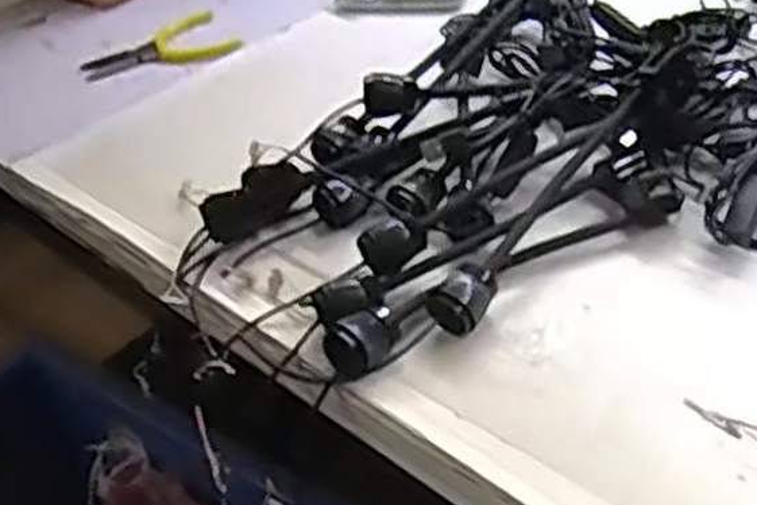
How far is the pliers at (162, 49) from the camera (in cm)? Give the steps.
Edge pixels: (88, 81), (237, 35)
True span across the line of sight ≈ 12.5 cm
Span in pixels = √((237 − 88)² + (81 − 35)²) = 156 px
Focal length ≈ 1030 px
Distance = focal length × true span / span in pixels = 1030 × 12.5 / 156 = 82.5 cm
